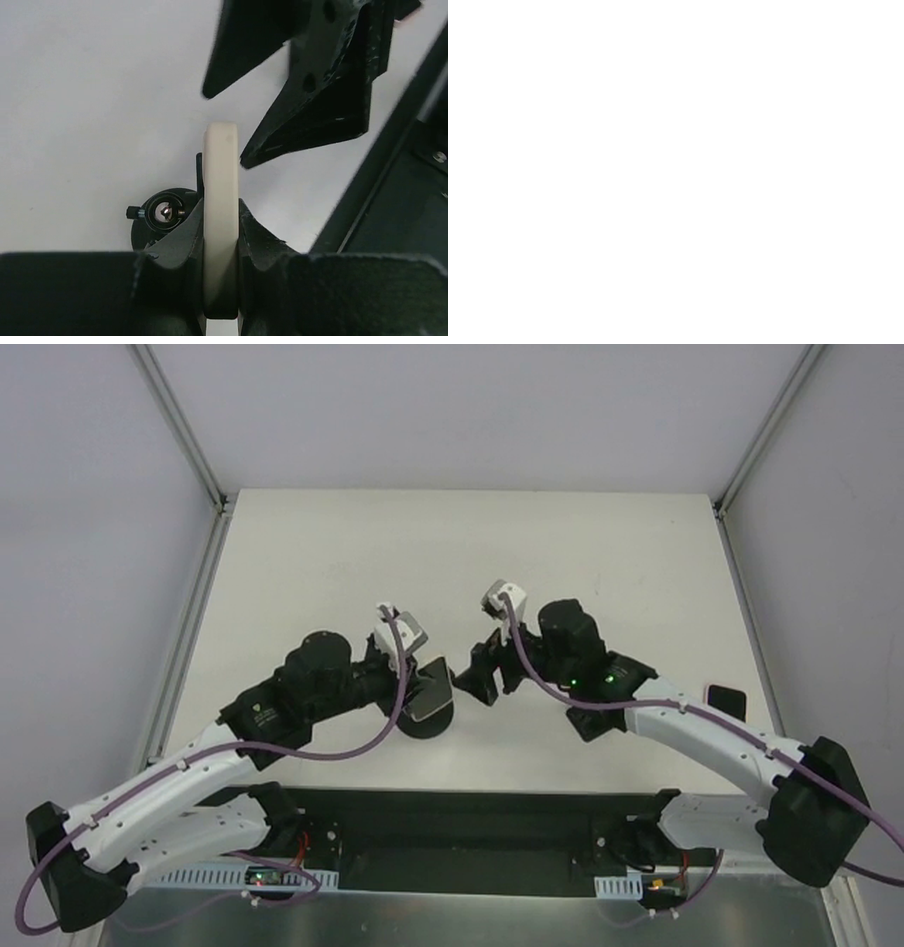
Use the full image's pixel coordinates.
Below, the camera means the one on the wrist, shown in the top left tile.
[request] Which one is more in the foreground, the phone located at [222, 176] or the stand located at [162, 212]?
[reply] the phone
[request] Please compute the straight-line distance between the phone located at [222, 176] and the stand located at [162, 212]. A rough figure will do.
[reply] 9cm
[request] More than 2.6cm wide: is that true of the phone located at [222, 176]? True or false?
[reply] false
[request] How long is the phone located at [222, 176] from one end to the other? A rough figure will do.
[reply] 7cm
